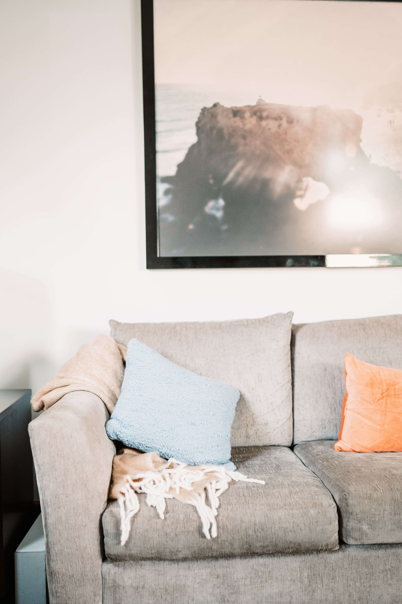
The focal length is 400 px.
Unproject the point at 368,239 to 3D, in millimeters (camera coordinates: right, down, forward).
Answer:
(842, -313, 2020)

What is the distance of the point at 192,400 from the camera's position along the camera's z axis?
1429mm

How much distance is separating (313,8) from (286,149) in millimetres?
692

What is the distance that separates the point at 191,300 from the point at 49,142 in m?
1.02

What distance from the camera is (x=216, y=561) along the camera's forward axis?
115 cm

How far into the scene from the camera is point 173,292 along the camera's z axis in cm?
201

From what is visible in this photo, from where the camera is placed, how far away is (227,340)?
5.56 feet

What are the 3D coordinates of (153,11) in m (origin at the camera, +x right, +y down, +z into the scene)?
(-0.23, -1.38, 1.91)

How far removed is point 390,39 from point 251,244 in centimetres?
123

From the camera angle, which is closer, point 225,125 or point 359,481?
point 359,481

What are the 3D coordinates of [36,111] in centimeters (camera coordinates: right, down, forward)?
(-79, -91, 193)

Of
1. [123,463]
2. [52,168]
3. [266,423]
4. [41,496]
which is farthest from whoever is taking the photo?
[52,168]

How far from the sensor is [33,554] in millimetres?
1235

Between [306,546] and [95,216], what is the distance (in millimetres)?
1607

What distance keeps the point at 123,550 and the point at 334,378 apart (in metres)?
1.03

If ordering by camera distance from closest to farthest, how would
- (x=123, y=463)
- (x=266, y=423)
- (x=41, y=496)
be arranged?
(x=41, y=496) < (x=123, y=463) < (x=266, y=423)

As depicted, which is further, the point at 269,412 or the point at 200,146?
the point at 200,146

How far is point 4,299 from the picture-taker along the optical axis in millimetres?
1950

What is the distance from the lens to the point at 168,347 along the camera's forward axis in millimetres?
1677

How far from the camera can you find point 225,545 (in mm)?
1116

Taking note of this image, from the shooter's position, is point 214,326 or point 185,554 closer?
point 185,554

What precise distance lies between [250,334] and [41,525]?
1.03 m

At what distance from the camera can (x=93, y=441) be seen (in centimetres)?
119
